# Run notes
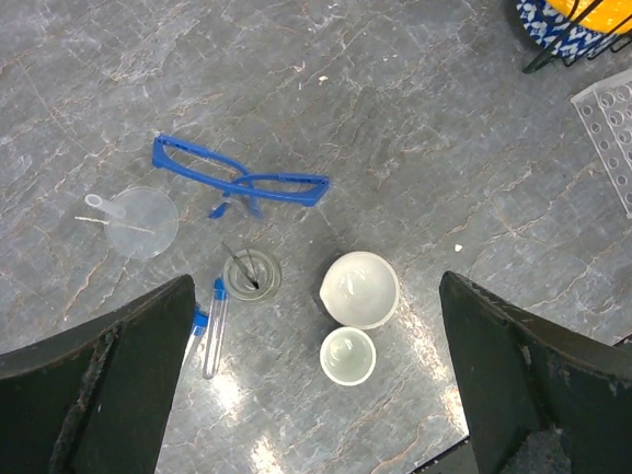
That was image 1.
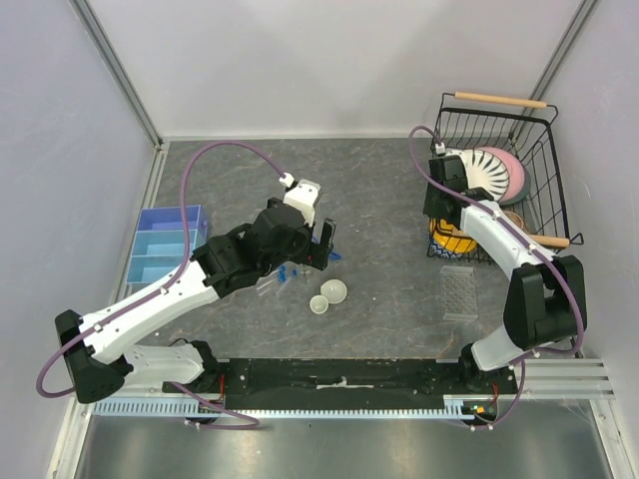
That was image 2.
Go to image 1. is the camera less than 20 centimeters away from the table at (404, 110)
No.
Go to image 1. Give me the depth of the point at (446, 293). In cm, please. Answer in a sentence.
The photo places the point at (446, 293) at a depth of 14.2 centimeters.
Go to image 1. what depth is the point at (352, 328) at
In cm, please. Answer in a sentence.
The depth at the point at (352, 328) is 34.4 centimeters.
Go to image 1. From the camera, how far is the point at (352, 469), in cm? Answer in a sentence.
The camera sees the point at (352, 469) at a depth of 36.8 centimeters.
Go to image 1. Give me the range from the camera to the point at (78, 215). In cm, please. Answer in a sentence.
From the lens, the point at (78, 215) is about 37.5 centimeters away.
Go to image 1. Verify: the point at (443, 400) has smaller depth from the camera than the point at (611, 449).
No.
